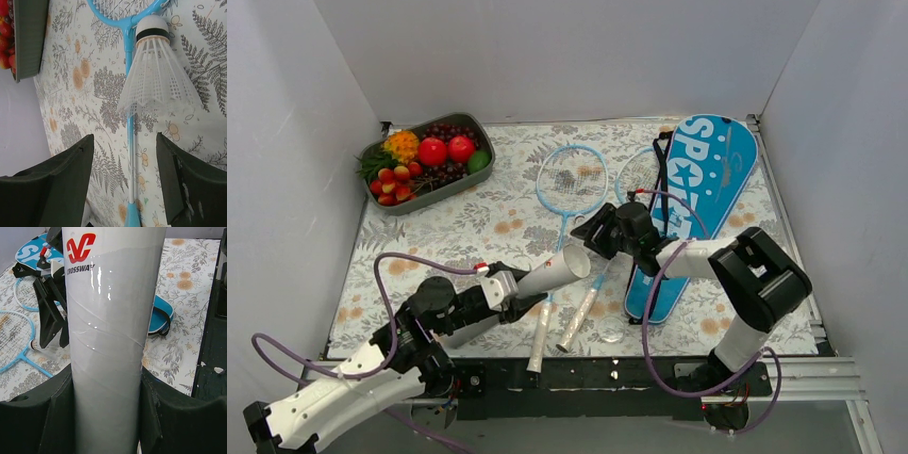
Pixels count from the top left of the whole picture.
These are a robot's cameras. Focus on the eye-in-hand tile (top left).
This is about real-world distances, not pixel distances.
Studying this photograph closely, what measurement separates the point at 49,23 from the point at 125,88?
0.334 m

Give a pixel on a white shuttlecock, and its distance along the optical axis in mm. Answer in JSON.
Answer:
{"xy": [158, 84], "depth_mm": 115}

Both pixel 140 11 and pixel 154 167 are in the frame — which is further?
pixel 154 167

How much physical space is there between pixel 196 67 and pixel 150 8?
2.37 inches

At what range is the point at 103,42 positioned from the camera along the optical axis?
23.7cm

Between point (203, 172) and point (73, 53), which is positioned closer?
point (203, 172)

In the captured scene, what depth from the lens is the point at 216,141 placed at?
13.5cm

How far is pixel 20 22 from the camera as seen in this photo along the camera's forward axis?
0.363 meters

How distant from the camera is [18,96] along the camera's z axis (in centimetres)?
65.0

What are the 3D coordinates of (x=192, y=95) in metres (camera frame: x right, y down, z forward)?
(0.052, -0.012, 0.121)

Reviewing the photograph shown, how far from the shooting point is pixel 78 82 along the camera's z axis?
13.12 inches

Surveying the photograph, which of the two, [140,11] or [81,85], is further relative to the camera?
[81,85]

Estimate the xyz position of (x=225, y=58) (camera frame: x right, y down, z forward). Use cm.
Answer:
(7.3, -3.6, 11.8)

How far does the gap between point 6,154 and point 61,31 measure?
487mm

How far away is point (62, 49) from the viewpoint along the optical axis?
0.360 m

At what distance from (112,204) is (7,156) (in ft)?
1.567

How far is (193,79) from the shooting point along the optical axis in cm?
14.1

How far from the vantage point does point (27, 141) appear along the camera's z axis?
673 mm
